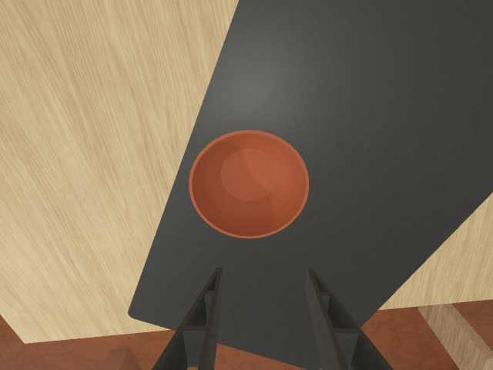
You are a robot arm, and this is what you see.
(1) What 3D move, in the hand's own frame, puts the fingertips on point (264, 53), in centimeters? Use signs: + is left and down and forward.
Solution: (-0.3, -12.7, +15.2)
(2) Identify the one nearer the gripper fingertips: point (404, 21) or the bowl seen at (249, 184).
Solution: bowl seen at (249, 184)
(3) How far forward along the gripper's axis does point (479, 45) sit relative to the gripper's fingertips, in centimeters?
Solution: 15.3
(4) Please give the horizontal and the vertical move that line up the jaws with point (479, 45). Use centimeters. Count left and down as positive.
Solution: (-20.1, -13.3)
